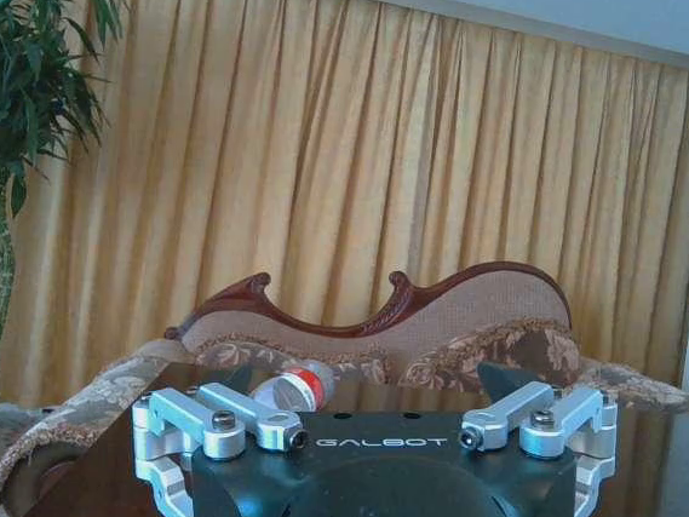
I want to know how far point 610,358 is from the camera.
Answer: roughly 8.5 feet
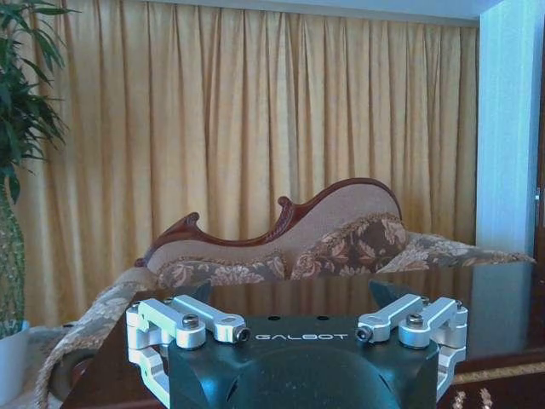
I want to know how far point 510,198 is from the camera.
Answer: roughly 7.4 feet
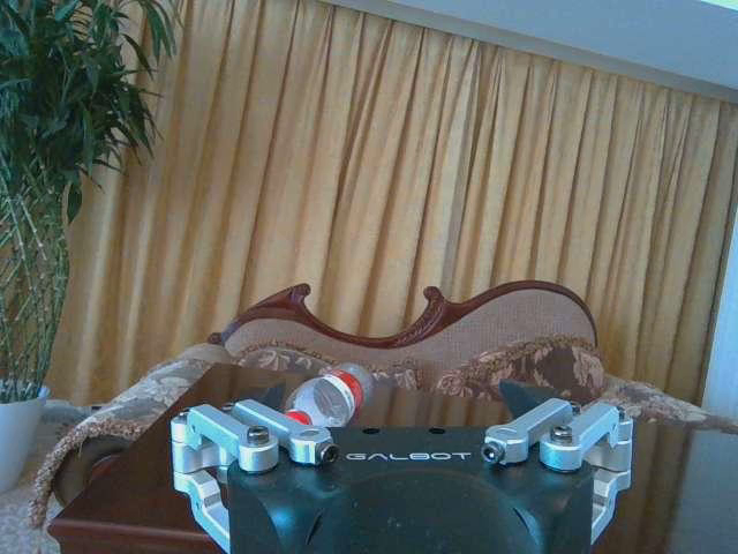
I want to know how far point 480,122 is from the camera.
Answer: roughly 8.4 feet
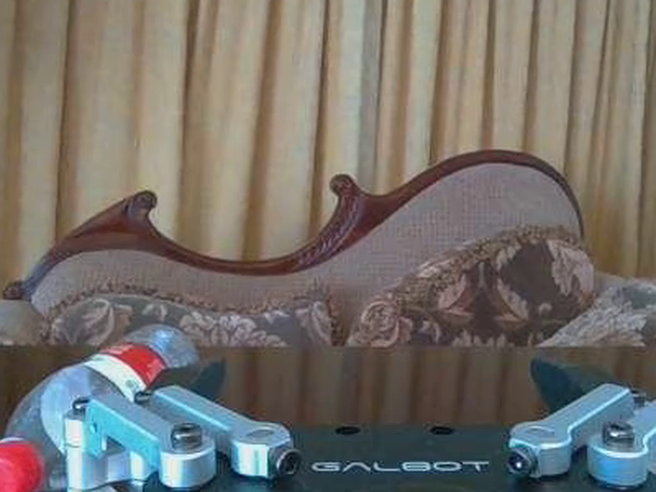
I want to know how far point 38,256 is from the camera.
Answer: roughly 7.3 feet
